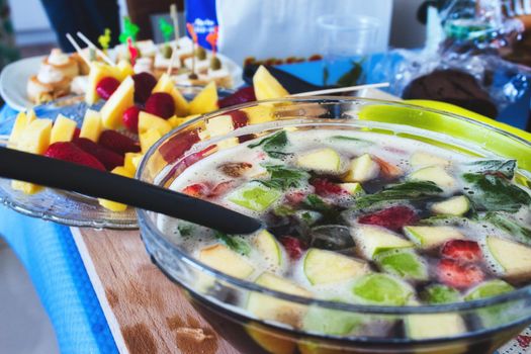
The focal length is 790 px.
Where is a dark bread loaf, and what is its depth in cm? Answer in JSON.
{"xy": [452, 91], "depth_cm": 94.8}
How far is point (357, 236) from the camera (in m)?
0.556
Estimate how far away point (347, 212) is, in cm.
58.1
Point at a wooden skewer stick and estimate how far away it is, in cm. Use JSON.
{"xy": [340, 89], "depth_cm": 76.1}
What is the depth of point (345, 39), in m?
1.170
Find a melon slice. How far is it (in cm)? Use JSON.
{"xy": [118, 104], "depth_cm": 85.4}
